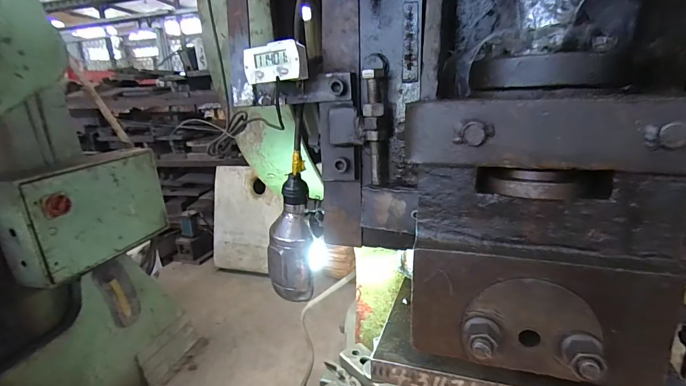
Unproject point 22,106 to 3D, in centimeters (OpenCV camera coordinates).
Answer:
(-120.6, -32.5, 144.1)

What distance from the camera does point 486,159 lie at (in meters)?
0.31

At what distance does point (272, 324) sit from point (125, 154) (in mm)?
1233

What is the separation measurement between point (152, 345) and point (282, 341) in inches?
26.79

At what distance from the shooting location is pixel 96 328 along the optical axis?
1.69 m

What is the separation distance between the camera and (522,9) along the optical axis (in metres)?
0.32

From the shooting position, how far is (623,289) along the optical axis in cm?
28.6

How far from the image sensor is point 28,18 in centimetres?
124.4

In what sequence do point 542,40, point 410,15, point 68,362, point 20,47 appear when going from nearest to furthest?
point 542,40 → point 410,15 → point 20,47 → point 68,362

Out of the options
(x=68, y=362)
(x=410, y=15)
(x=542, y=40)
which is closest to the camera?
(x=542, y=40)

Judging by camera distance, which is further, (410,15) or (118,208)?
(118,208)

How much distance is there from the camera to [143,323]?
1.94 meters

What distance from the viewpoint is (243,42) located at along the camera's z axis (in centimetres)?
47.4

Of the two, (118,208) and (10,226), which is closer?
(10,226)

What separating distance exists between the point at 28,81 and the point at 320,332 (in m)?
1.96

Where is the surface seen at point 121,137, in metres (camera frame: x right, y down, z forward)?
(-1.155, -0.288, 1.985)

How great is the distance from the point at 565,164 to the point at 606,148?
29mm

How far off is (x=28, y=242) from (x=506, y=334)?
1532mm

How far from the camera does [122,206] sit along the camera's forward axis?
1.64m

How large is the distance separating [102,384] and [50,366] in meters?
0.33

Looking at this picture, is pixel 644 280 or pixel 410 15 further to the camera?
pixel 410 15

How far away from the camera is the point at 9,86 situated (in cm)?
120.8

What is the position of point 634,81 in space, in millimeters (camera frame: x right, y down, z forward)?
(242, -92, 306)
